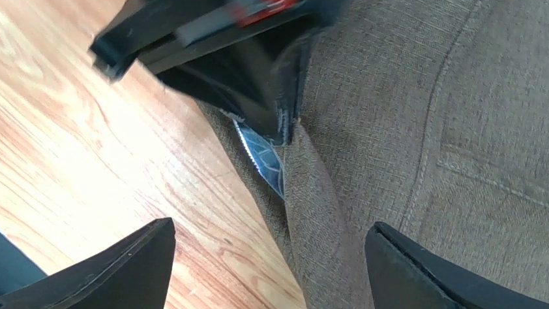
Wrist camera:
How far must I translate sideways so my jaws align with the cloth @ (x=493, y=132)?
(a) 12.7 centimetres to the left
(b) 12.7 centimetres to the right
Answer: (b)
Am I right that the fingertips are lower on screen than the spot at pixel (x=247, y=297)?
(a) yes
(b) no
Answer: (b)
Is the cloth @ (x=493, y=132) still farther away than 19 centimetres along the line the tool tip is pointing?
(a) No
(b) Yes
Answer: (a)
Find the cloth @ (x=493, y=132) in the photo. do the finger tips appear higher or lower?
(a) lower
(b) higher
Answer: (a)
